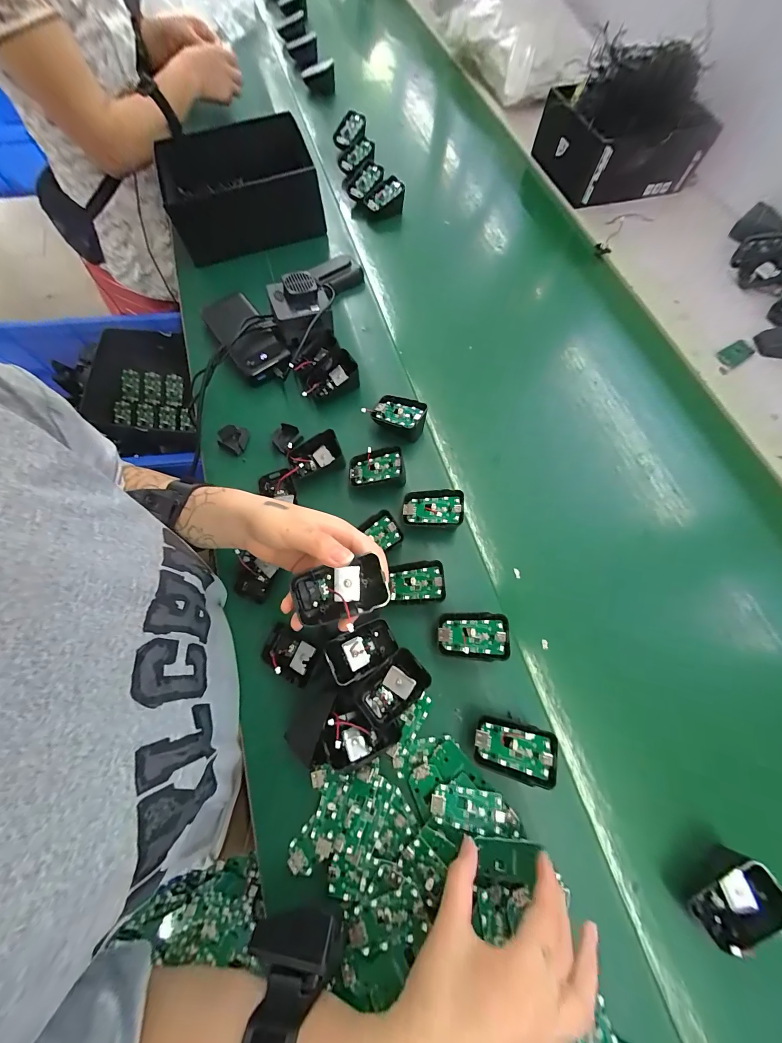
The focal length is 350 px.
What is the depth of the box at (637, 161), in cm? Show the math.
Edge pixels: (533, 140), (701, 162)
True size: about 31.1 cm
Size in the image = sqrt((701 - 533)^2 + (162 - 140)^2) = 169 px
Depth = focal length * true size / size in the image = 350 * 31.1 / 169 = 64.4 cm
